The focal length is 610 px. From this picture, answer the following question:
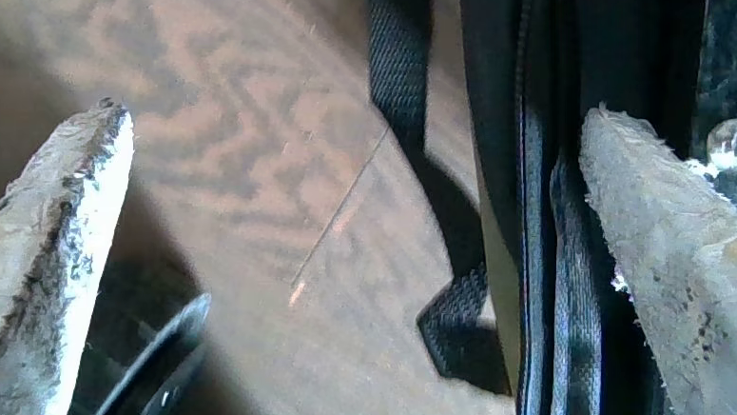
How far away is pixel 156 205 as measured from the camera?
1.237 feet

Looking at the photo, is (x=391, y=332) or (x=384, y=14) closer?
(x=384, y=14)

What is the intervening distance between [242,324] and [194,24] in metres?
0.197

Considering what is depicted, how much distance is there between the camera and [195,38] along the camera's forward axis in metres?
0.307

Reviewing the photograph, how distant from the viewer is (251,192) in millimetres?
344

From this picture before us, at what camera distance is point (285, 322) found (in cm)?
38.6

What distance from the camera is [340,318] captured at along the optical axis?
1.203 ft

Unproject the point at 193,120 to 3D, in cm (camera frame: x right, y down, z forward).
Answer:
(-9.9, -4.8, 33.3)

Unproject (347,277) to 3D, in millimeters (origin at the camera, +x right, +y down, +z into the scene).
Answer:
(-13, 39, 349)

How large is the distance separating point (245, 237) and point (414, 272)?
0.103 meters

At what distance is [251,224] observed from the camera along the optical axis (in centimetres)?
35.6

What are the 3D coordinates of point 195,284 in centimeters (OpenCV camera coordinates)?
(-11.5, 5.0, 39.8)

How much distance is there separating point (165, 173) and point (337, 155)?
0.386ft

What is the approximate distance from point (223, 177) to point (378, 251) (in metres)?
0.097

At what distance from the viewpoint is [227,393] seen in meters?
0.444

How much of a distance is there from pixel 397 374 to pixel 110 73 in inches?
9.58

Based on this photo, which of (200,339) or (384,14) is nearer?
(384,14)

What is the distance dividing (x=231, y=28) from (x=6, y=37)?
166 millimetres

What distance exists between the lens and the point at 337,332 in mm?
373

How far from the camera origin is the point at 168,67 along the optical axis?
321 millimetres
